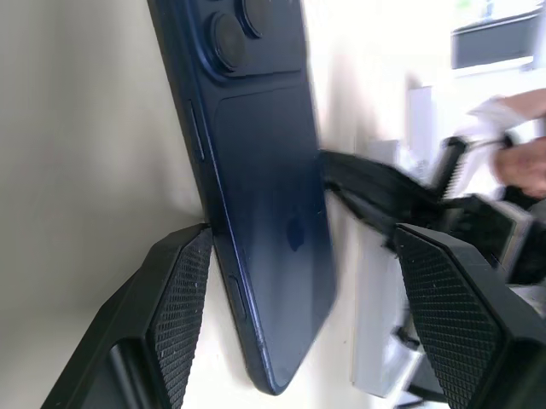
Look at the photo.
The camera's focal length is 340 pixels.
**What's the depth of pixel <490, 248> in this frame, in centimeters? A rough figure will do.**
15 cm

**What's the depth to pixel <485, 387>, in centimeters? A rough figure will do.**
6 cm

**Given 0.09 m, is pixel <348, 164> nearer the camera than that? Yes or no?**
No

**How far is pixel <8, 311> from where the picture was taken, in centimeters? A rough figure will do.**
7 cm

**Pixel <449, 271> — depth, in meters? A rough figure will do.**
0.07 m

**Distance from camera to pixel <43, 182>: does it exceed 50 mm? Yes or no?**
Yes

